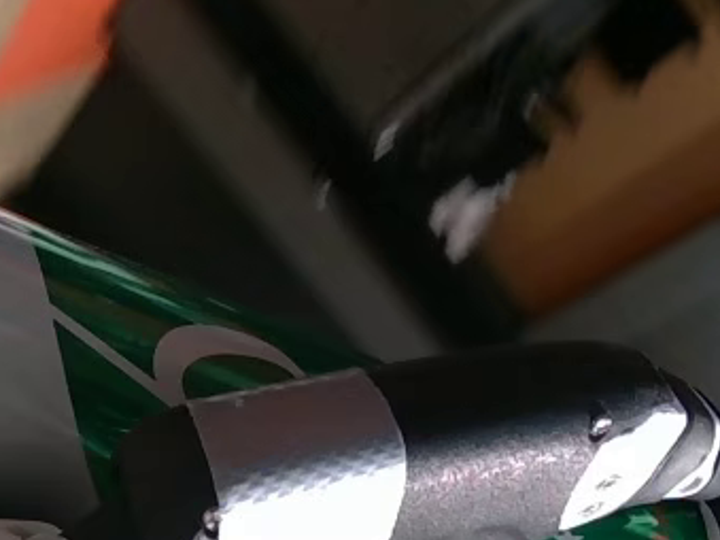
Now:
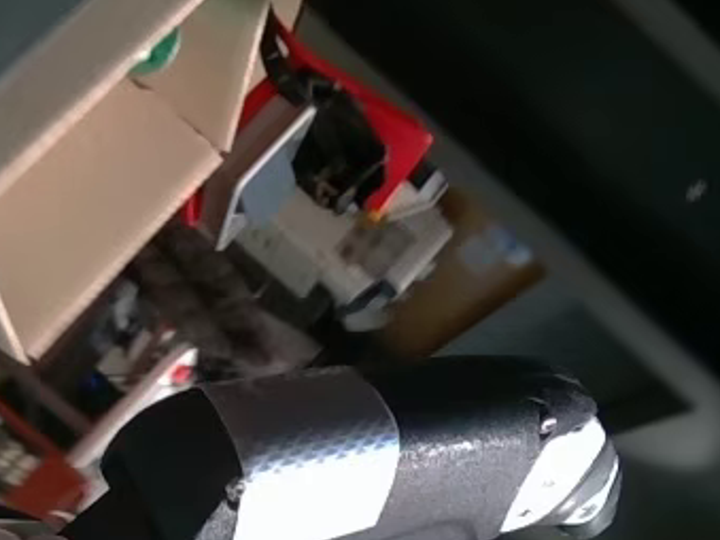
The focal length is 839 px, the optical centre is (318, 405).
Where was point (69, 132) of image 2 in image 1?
out of view
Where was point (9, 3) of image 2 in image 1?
out of view
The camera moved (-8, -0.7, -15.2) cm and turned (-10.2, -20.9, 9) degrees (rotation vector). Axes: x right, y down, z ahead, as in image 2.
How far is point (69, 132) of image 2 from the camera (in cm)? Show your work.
In image 1: out of view, so can't triangulate
Depth ~ 50.3 cm
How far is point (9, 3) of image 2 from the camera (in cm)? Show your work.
In image 1: out of view, so can't triangulate
Depth ~ 29.4 cm
